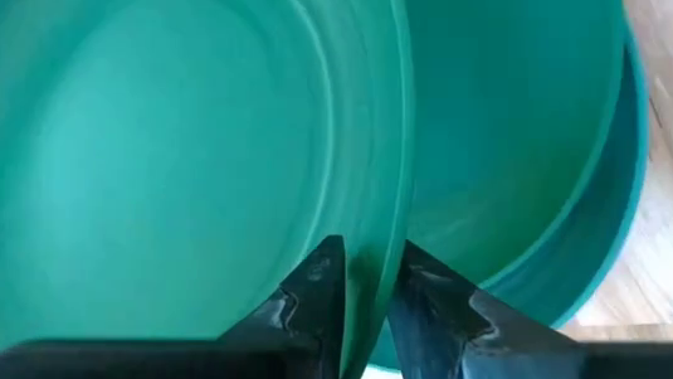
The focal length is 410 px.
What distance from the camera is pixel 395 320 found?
0.09m

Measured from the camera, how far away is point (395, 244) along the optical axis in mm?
90

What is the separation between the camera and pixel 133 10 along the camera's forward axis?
17.6 cm

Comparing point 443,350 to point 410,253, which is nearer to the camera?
point 443,350

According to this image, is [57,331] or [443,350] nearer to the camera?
[443,350]

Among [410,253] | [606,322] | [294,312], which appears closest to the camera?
[294,312]

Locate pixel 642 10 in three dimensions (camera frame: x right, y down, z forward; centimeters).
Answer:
(13.3, -7.8, 17.8)

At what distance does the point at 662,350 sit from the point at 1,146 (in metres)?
0.24

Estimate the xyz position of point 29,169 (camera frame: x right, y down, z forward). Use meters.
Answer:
(-0.144, -0.009, 0.186)

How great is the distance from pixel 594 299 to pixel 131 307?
0.735 feet

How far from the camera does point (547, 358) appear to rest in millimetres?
42

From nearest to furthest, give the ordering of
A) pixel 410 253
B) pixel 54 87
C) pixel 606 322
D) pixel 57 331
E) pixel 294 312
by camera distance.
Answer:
pixel 294 312 → pixel 410 253 → pixel 57 331 → pixel 54 87 → pixel 606 322

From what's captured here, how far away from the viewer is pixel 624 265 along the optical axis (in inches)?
8.07

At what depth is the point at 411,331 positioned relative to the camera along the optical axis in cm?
8.1

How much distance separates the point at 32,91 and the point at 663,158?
29.6 cm

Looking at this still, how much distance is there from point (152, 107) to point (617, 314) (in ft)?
0.81

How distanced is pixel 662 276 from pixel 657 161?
0.06m

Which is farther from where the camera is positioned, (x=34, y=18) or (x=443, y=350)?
(x=34, y=18)

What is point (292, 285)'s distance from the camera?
0.07 meters

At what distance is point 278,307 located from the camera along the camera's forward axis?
0.213ft

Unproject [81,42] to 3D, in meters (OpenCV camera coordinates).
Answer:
(-0.120, -0.069, 0.185)

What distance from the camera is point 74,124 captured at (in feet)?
0.60
